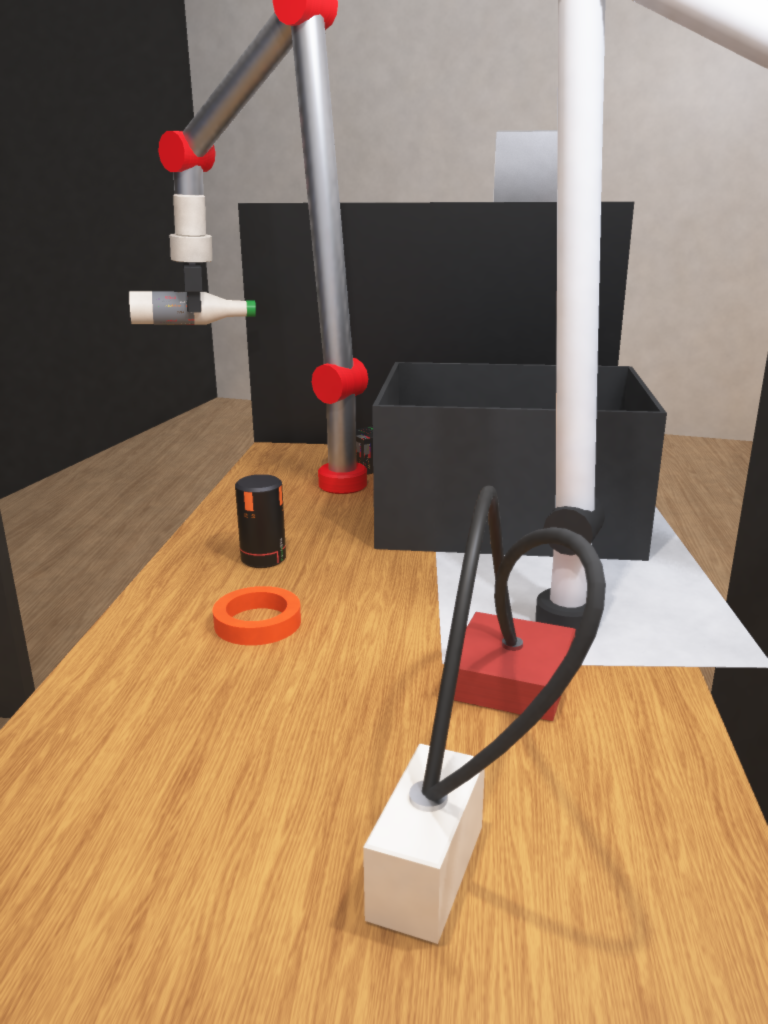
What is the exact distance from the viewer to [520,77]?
3.937m

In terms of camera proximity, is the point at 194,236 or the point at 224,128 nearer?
the point at 224,128

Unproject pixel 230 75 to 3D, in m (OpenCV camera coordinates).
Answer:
(-0.247, -0.702, 1.333)

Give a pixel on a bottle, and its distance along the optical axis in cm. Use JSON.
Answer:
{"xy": [177, 308], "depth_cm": 154.5}

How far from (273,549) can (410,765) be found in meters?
0.558

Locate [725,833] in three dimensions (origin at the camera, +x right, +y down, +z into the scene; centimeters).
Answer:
(28.9, 27.2, 70.2)

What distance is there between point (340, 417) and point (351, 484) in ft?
0.392

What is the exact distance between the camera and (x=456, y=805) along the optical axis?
628mm

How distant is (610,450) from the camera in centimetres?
114.4

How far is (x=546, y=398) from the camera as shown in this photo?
142.2 centimetres

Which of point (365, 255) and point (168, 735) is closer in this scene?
point (168, 735)

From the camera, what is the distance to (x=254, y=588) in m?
1.075

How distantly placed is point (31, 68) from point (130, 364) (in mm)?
1365

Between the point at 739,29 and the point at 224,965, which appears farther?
the point at 739,29

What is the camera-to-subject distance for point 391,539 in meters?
1.233

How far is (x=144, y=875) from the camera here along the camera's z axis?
66.4cm

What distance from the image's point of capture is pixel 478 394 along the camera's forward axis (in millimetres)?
1433

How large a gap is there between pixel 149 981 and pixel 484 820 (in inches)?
11.56
